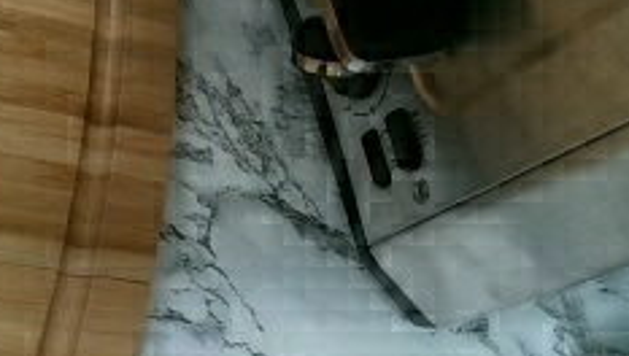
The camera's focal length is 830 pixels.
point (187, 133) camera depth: 26.3 centimeters
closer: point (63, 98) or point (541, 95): point (541, 95)
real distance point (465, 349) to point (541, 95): 12.7 centimeters
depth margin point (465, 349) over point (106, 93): 4.1 centimeters
